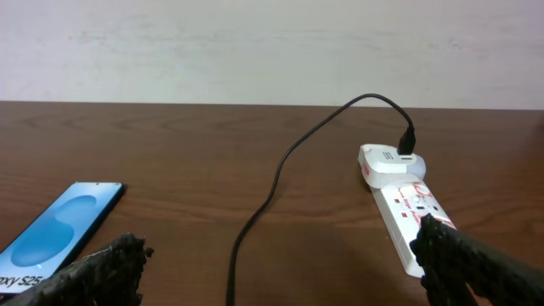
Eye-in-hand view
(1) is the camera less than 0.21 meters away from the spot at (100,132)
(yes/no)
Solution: No.
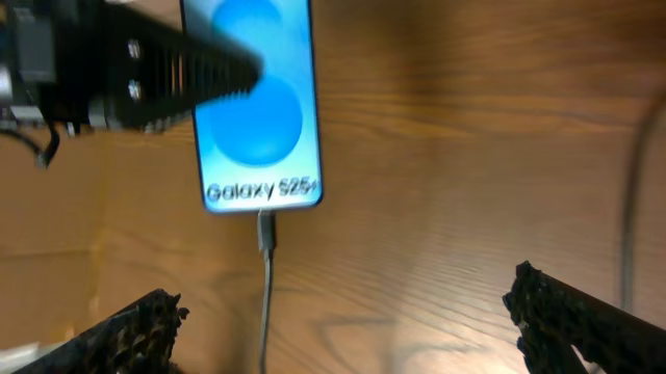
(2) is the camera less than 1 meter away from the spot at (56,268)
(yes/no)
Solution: Yes.
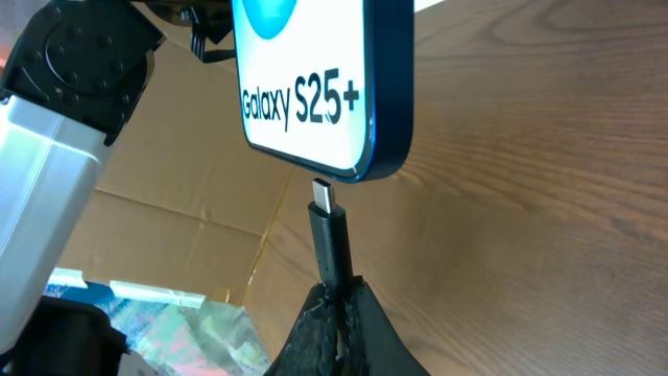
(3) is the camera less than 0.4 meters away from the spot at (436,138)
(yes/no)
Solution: No.
